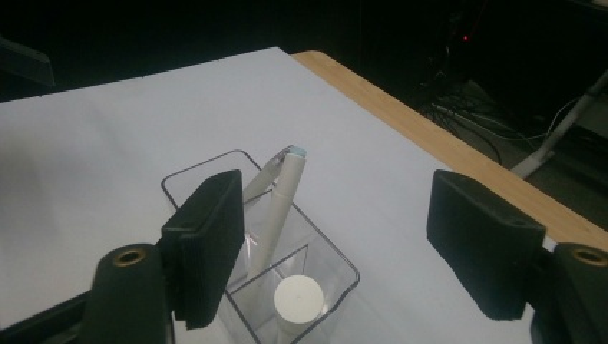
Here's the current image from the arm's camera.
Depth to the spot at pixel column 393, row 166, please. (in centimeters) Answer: 39.0cm
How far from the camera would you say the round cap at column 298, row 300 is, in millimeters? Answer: 170mm
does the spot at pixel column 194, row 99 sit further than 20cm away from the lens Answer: Yes
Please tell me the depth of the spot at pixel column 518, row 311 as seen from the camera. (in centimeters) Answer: 6.9cm
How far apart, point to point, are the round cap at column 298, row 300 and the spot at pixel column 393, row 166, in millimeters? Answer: 260mm
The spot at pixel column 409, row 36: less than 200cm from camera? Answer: Yes
